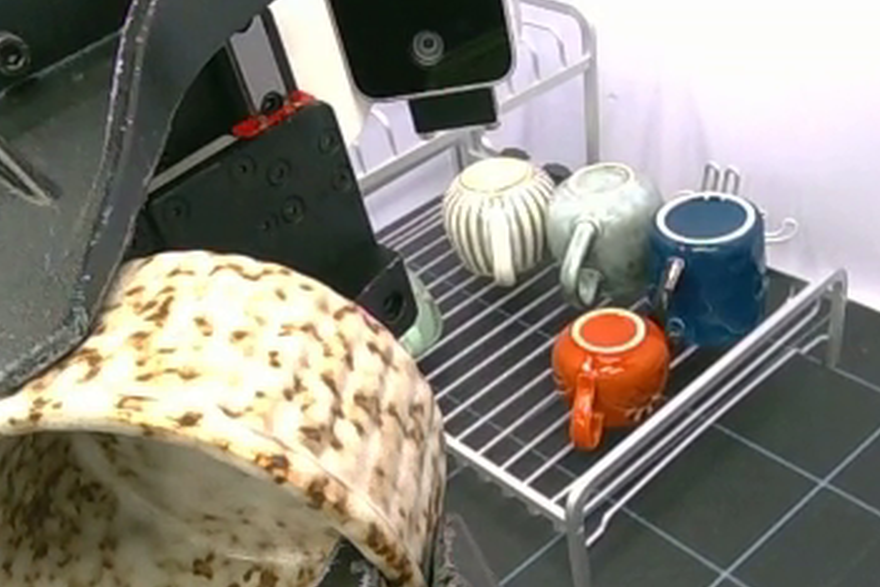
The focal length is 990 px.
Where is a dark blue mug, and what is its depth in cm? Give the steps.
Position in the image: (710, 269)
Edge pixels: (708, 191), (708, 344)
Span in pixels = 344 − 191 = 153 px
Real span ≈ 11.5 cm
Distance = focal length × real span / span in pixels = 990 × 11.5 / 153 = 74.4 cm
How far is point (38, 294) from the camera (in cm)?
12.7
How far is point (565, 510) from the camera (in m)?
0.605
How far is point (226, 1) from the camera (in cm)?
17.8
